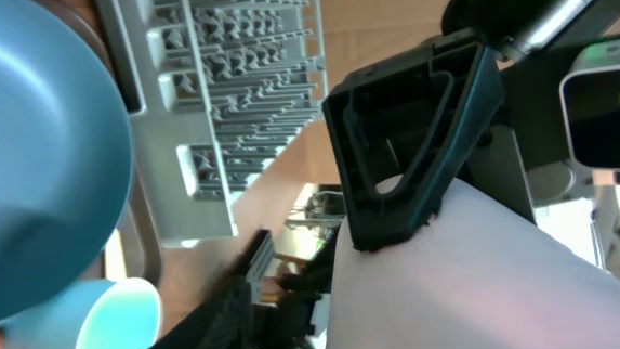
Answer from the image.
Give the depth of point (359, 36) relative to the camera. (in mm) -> 818
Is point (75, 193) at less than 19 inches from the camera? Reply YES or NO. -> YES.
